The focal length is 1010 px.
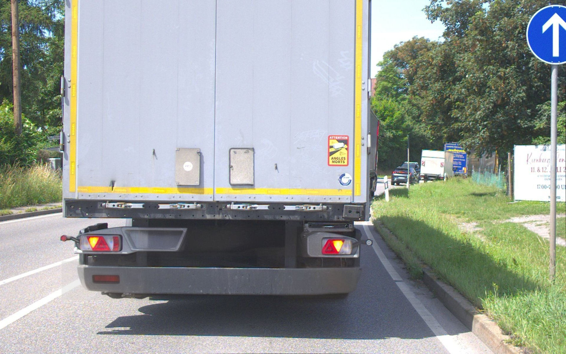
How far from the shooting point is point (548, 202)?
103ft

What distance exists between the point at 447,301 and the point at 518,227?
13.2 m

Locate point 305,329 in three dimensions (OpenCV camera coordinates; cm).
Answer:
(21, 135, 883)

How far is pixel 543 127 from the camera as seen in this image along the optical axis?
115 feet

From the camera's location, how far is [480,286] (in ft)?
33.9

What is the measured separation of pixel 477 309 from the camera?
377 inches

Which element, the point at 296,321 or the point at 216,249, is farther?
the point at 296,321

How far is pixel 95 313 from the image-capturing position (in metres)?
9.89

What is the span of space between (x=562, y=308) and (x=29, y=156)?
27.1m

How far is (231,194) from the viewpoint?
824 cm

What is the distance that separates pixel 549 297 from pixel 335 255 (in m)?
2.14

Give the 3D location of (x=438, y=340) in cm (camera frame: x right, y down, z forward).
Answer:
(135, 141, 861)

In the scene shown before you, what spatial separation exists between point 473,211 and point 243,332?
73.2ft

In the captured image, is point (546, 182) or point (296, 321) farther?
point (546, 182)

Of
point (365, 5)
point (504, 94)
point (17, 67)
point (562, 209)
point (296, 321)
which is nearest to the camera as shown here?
point (365, 5)

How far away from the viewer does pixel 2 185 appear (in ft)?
87.9

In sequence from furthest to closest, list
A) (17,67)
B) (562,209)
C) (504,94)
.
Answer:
(17,67)
(504,94)
(562,209)

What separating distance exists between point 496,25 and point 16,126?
16.7 metres

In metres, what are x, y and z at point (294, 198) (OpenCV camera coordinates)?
(0.11, 0.20, 8.22)

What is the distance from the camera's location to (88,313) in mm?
9882

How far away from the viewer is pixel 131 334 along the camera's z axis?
28.2 feet

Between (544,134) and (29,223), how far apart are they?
1999 centimetres

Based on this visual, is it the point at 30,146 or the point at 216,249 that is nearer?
the point at 216,249
